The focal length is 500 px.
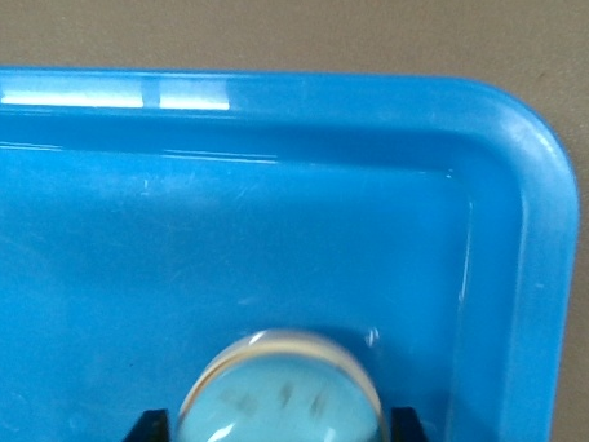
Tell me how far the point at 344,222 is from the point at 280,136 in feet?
0.124

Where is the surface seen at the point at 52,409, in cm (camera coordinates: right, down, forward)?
(-9.9, 7.7, 20.3)

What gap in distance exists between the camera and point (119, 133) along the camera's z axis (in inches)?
6.61

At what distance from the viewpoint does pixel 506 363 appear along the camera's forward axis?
0.438 feet

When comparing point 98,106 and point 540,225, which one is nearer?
point 540,225

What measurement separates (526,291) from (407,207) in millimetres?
48

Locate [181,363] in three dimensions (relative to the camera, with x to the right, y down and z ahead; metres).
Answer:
(-0.043, 0.054, 0.188)

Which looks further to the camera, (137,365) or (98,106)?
(137,365)

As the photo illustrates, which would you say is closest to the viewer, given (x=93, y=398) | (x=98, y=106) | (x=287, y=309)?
(x=98, y=106)

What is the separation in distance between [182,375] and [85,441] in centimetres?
5.4

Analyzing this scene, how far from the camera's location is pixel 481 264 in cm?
15.3

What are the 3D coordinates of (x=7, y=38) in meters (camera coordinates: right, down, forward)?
(-0.109, -0.069, 0.195)

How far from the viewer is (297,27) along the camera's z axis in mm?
169

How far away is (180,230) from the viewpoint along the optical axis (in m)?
0.183

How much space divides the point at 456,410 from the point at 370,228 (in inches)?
2.65

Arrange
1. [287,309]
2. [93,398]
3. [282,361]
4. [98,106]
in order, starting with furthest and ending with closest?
1. [93,398]
2. [287,309]
3. [98,106]
4. [282,361]

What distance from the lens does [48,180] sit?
0.194 m

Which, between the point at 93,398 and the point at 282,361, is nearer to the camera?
the point at 282,361

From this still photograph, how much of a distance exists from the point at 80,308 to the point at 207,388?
9.5 centimetres

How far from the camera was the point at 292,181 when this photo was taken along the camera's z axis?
172mm

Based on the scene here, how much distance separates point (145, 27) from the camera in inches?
7.15

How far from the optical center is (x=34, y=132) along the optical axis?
179 millimetres

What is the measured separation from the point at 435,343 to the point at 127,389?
11.9cm
